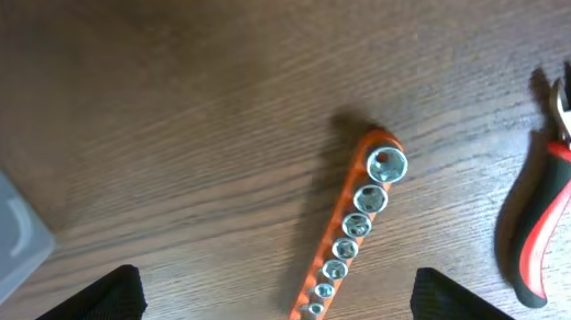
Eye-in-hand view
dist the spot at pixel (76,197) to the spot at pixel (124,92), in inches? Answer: roughly 2.7 inches
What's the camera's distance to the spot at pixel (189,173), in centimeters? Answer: roughly 17.7 centimeters
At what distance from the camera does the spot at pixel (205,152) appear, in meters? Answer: roughly 0.172 meters
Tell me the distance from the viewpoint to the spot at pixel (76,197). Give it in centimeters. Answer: roughly 18.9 centimeters
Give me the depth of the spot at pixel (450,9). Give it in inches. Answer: roughly 5.5 inches
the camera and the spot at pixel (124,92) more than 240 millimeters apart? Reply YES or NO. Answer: NO
